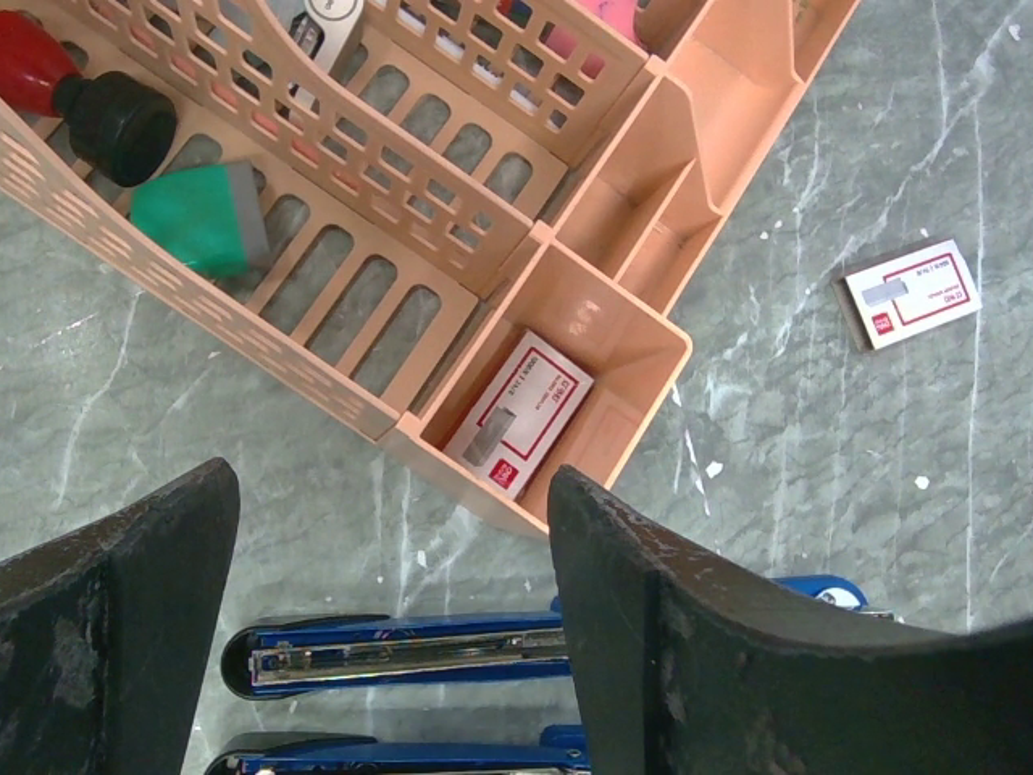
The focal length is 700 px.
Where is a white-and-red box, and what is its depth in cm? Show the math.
Location: (514, 423)
Edges: (485, 391), (554, 438)
Apparent size = sqrt((554 - 485)^2 + (438 - 391)^2) = 83 px
Physical size: about 3.6 cm
Distance from the camera = focal length * physical size / apparent size = 700 * 3.6 / 83 = 30.4 cm
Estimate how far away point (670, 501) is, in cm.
32.2
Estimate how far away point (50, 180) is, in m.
0.210
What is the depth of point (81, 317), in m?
0.295
